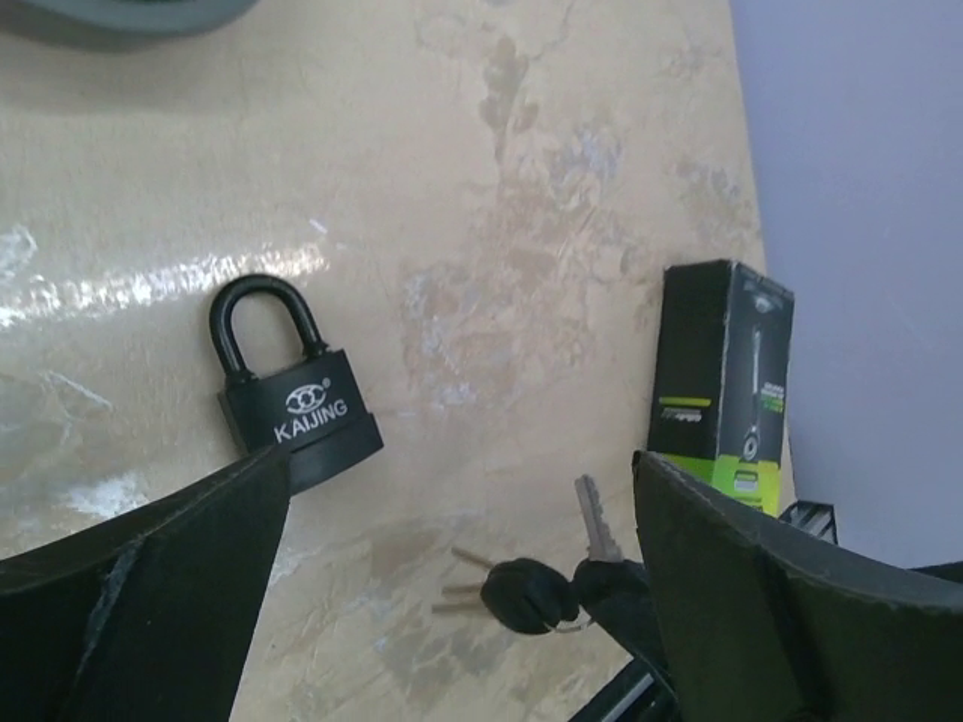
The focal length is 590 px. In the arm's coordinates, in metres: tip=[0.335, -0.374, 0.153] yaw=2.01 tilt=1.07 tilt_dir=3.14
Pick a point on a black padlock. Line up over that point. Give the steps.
Black padlock: at (306, 409)
Spot straight below the gripper: (297, 442)
Gap right in the image ≈ 0.004 m
Gap up in the image ≈ 0.013 m
Image right, in the arm's axes = (cos(yaw), sin(yaw)) = (cos(2.01), sin(2.01)) = (-0.425, 0.905)
Image up, in the arm's axes = (-sin(yaw), cos(yaw)) = (-0.905, -0.425)
Move = gap right × image right + gap up × image up = 0.004 × (-0.425, 0.905) + 0.013 × (-0.905, -0.425) = (-0.013, -0.002) m
New position = tip + move = (0.335, -0.374) + (-0.013, -0.002) = (0.322, -0.376) m
Length of the move = √((-0.013)² + (-0.002)²) = 0.013 m
Lined up to begin with (within 0.02 m)? 0.013 < 0.02, so yes
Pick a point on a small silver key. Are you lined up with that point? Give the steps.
Small silver key: at (604, 549)
Spot straight below the gripper: (297, 442)
Gap right in the image ≈ 0.057 m
Gap up in the image ≈ -0.030 m
Image right, in the arm's axes = (cos(yaw), sin(yaw)) = (cos(2.01), sin(2.01)) = (-0.425, 0.905)
Image up, in the arm's axes = (-sin(yaw), cos(yaw)) = (-0.905, -0.425)
Move = gap right × image right + gap up × image up = 0.057 × (-0.425, 0.905) + (-0.030) × (-0.905, -0.425) = (0.003, 0.064) m
New position = tip + move = (0.335, -0.374) + (0.003, 0.064) = (0.338, -0.310) m
Length of the move = √(0.003² + 0.064²) = 0.064 m
Lined up (within 0.02 m)? 0.064 ≥ 0.02, so no
